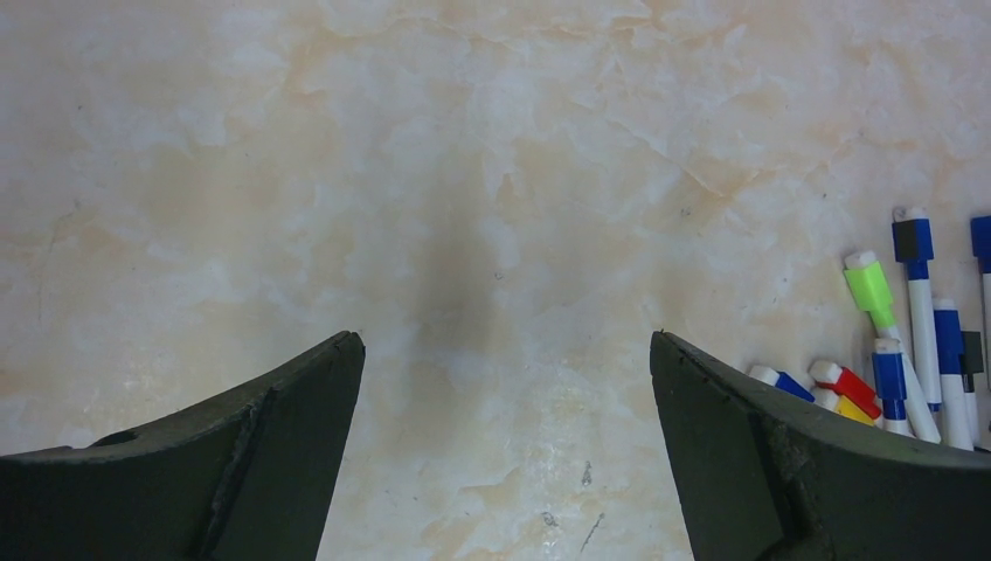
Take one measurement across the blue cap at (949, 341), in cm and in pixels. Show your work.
True size ≈ 3.4 cm
Opposite edges: (946, 310), (952, 373)
Size in pixels = sqrt((952 - 946)^2 + (373 - 310)^2) = 63 px
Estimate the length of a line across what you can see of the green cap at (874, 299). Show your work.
True size ≈ 4.3 cm
Opposite edges: (856, 253), (885, 327)
Size in pixels = sqrt((885 - 856)^2 + (327 - 253)^2) = 79 px
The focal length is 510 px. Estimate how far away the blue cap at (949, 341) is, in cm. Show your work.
Depth = focal length * true size / size in pixels = 510 * 3.4 / 63 = 27.5 cm
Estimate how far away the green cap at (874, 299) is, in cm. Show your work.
Depth = focal length * true size / size in pixels = 510 * 4.3 / 79 = 27.8 cm
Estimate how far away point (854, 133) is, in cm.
28.1
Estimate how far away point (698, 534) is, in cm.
11.4
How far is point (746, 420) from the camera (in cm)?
9.1
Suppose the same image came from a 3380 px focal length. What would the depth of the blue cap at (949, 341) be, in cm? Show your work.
Depth = focal length * true size / size in pixels = 3380 * 3.4 / 63 = 182.4 cm
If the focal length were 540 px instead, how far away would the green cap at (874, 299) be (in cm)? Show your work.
Depth = focal length * true size / size in pixels = 540 * 4.3 / 79 = 29.4 cm
